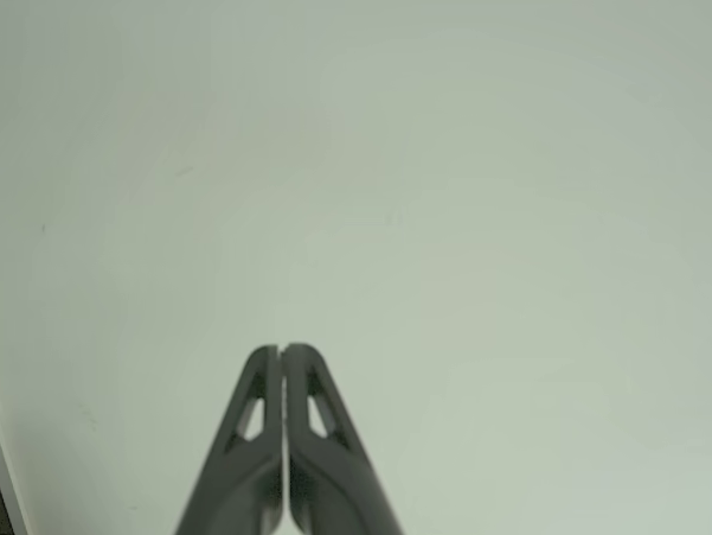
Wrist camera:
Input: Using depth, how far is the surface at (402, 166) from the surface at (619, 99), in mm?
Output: 240
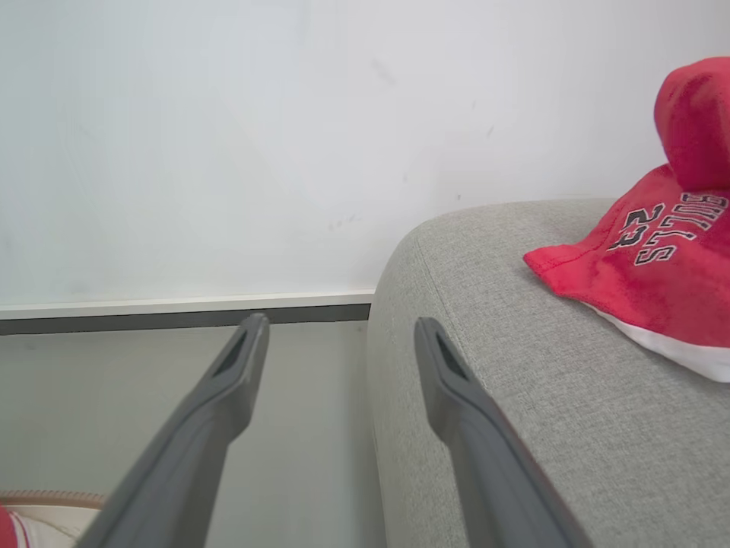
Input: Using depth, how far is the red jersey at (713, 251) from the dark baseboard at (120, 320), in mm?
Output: 823
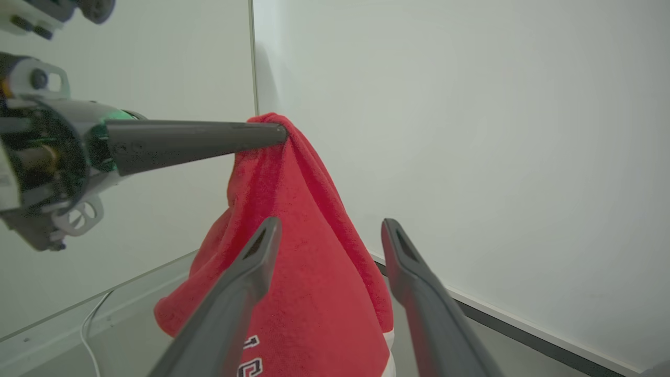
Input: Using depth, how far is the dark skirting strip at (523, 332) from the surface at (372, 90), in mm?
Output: 763
